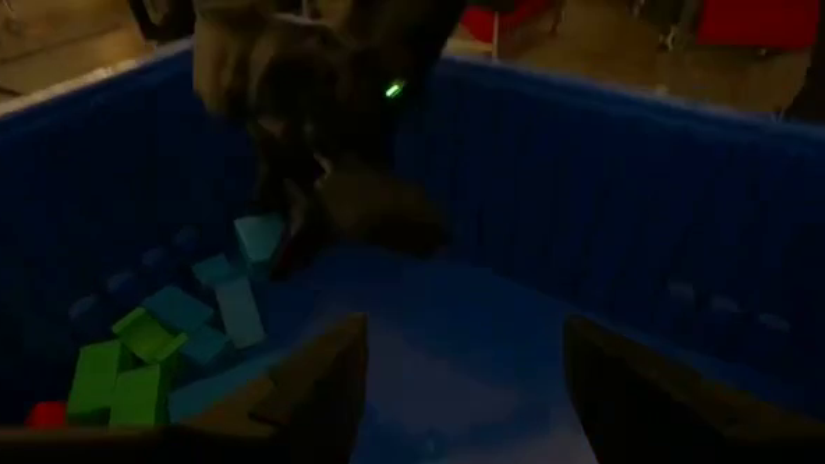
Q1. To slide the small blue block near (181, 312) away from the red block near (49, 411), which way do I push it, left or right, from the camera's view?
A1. right

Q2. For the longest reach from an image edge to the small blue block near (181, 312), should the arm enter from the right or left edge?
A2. right

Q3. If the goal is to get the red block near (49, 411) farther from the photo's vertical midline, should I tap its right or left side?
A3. right

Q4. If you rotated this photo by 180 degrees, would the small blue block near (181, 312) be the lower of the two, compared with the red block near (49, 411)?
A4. yes

